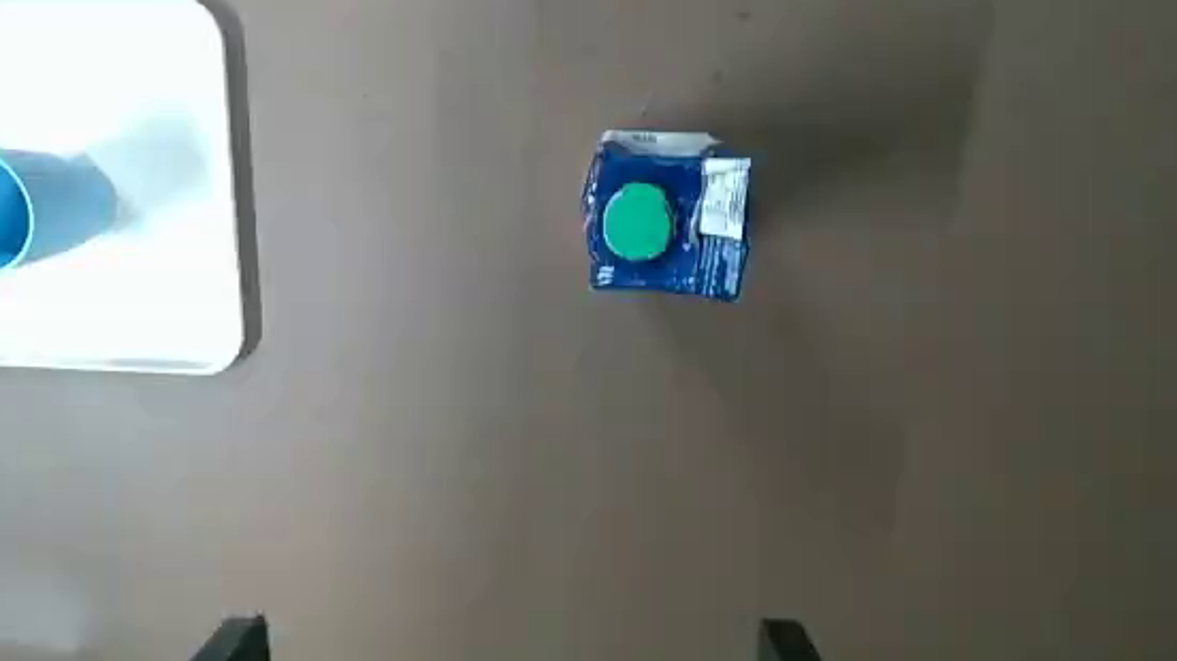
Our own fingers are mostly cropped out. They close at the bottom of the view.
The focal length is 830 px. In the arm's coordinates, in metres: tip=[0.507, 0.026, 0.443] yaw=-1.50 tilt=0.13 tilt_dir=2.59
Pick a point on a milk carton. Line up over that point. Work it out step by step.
Milk carton: pixel (666, 216)
Spot straight below the gripper: (603, 280)
Gap right in the picture ≈ 0.036 m
Gap up in the picture ≈ 0.059 m
Picture right, in the arm's axes = (cos(yaw), sin(yaw)) = (cos(-1.50), sin(-1.50)) = (0.071, -0.997)
Picture up, in the arm's axes = (-sin(yaw), cos(yaw)) = (0.997, 0.071)
Move = gap right × picture right + gap up × picture up = 0.036 × (0.071, -0.997) + 0.059 × (0.997, 0.071) = (0.061, -0.032) m
Goal = tip + move = (0.507, 0.026) + (0.061, -0.032) = (0.568, -0.006) m
Distance to move = √(0.061² + (-0.032)²) = 0.069 m
Lined up before the move (within 0.02 m)? 0.069 ≥ 0.02, so no
